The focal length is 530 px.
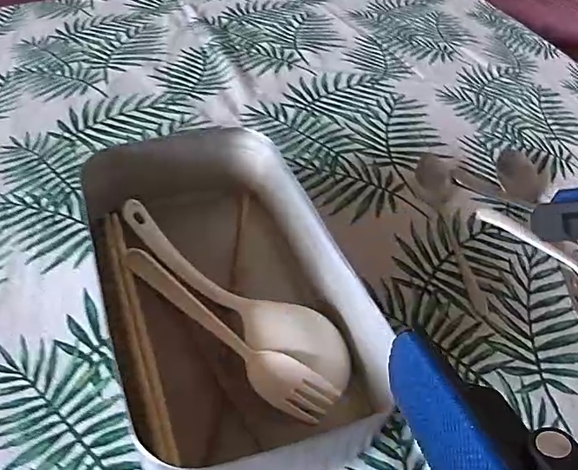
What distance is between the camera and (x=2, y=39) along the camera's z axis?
52.8cm

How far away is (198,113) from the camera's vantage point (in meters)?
0.444

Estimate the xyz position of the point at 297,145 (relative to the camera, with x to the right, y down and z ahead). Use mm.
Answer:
(8, -72, 426)

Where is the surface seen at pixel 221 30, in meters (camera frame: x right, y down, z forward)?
(-0.072, -0.232, 0.573)

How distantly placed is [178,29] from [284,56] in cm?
13.3

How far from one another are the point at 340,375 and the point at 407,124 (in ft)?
0.902

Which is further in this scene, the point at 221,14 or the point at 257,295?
the point at 221,14

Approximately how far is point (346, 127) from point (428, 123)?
8.3cm

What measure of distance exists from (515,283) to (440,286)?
0.193ft

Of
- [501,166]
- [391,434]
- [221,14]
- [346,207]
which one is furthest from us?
[221,14]

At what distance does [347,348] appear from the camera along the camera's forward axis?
28.4 cm

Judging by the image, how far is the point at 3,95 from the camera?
0.440 meters

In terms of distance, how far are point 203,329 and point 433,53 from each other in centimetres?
45.7

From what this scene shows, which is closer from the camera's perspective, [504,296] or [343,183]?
[504,296]

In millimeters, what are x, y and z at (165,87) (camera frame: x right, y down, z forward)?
(-113, -137, 471)

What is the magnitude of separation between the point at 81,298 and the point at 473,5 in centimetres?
73.3

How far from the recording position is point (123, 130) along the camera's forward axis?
0.417m

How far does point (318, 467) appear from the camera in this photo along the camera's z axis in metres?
0.233

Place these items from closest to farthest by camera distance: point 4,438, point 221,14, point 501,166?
point 4,438, point 501,166, point 221,14

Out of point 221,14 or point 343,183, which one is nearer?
point 343,183

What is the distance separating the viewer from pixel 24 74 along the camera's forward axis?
0.472m

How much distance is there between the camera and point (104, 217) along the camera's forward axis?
0.323 m

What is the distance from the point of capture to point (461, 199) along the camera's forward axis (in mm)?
401
